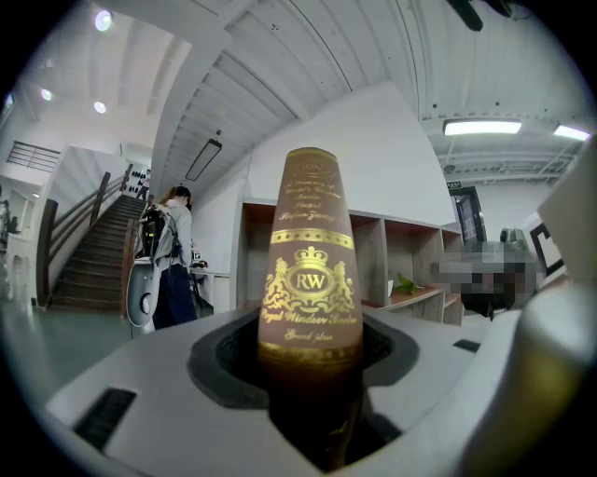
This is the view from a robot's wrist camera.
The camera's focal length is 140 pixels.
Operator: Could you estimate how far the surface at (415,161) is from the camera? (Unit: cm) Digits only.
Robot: 67.1
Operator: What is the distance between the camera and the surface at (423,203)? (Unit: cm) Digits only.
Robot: 63.2
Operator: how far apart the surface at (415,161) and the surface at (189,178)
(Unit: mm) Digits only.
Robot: 3065
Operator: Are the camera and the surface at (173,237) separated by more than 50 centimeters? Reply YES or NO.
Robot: YES
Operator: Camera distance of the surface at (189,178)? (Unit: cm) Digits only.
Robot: 201.1
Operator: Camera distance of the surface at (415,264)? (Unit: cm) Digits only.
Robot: 46.3
